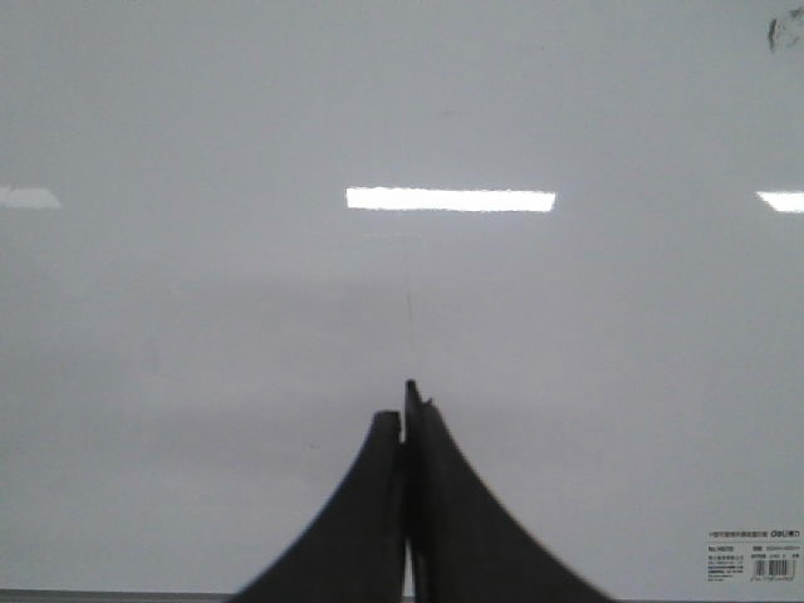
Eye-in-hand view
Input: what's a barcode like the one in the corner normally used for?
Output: scanning to identify a product
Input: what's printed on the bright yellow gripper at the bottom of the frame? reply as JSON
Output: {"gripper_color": "black", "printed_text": null, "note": "the gripper is black, not yellow, and no text is visible on it"}
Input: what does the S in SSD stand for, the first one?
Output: solid
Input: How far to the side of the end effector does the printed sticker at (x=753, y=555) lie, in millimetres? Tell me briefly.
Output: Looks like 184 millimeters right.
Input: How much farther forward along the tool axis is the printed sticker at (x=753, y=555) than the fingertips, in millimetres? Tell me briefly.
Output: It's 163 millimeters.
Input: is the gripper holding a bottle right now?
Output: no, no bottle in view
